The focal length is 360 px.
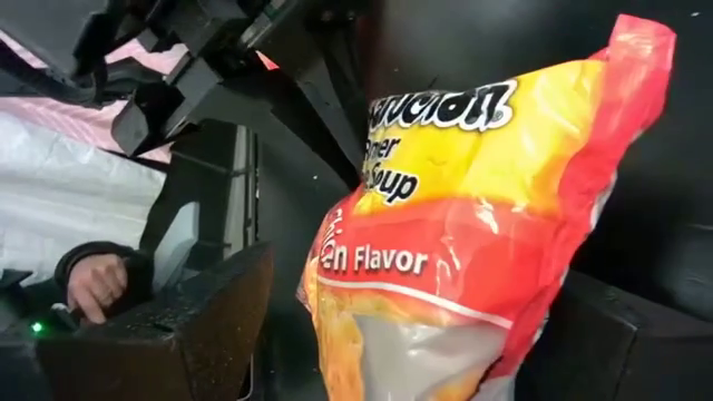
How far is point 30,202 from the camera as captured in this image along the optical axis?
1687 millimetres

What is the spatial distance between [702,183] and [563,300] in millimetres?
55

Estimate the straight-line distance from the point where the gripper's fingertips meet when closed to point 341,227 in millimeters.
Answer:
18

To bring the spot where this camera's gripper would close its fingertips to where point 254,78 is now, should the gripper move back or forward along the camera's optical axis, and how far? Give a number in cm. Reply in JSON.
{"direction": "forward", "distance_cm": 4.3}

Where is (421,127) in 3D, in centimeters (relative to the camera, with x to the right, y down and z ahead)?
(2.0, -2.1, 10.7)

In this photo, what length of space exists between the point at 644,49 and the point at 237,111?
132 mm

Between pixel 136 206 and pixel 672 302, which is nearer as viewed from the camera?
pixel 672 302

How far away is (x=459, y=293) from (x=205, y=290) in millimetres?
52

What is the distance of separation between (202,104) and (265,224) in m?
0.14

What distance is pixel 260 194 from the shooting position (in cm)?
29.2

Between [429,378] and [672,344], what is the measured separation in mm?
42

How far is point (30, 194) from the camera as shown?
1.68 m

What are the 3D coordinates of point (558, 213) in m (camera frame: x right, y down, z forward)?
(0.042, 0.003, 0.074)

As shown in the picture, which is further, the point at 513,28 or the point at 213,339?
the point at 513,28

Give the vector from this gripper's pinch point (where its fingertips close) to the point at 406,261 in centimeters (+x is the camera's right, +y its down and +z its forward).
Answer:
(0.2, -0.3, -2.2)

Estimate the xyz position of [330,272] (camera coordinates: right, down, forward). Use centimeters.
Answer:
(-0.7, 2.3, 11.1)

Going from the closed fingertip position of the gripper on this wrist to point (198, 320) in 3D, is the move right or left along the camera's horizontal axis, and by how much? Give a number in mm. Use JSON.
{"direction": "left", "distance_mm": 38}

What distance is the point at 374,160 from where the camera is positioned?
0.12m

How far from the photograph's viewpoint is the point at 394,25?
0.21 metres

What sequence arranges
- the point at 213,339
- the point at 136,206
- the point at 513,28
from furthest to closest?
the point at 136,206 → the point at 513,28 → the point at 213,339

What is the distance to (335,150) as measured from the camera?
165mm

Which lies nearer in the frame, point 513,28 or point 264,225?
point 513,28

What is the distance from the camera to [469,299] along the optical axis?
0.07 m

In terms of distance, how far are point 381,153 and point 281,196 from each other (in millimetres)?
160

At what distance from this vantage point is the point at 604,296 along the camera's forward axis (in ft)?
0.23

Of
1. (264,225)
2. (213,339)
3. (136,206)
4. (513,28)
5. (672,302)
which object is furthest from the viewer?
(136,206)

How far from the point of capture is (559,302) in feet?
0.25
